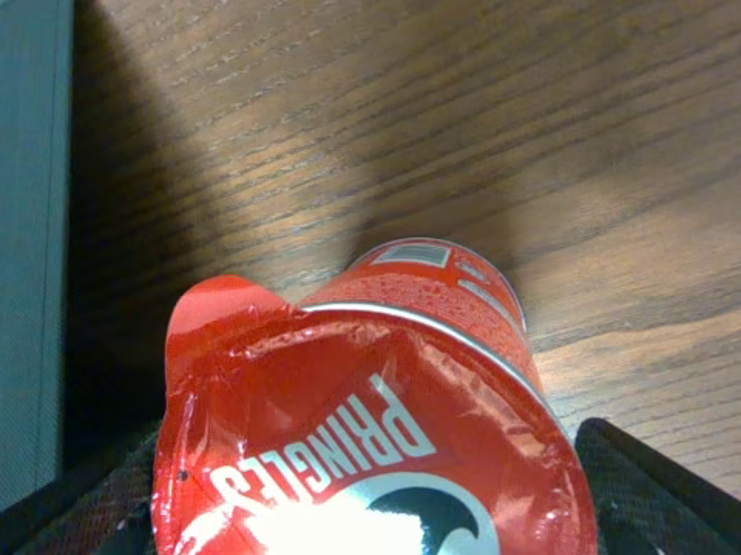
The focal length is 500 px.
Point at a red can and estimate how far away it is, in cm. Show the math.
Location: (362, 440)
Edges: (169, 396), (539, 396)
Size in the image = 539 - 169 = 370 px
Real size ≈ 5.3 cm
Depth = focal length * real size / size in the image = 500 * 5.3 / 370 = 7.2 cm
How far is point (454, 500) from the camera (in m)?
0.067
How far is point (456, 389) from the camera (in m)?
0.067
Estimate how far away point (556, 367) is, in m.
0.165
